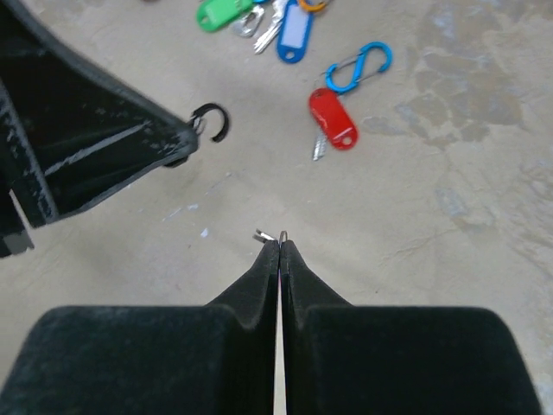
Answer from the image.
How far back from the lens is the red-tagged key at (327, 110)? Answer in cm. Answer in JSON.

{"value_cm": 24.7}

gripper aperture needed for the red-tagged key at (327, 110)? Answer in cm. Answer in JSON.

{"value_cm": 2.1}

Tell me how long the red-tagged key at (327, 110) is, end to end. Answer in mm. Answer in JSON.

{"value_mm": 49}

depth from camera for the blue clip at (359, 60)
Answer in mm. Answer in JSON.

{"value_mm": 245}

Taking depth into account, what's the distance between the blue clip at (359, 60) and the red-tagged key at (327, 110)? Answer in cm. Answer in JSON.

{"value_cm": 4.3}

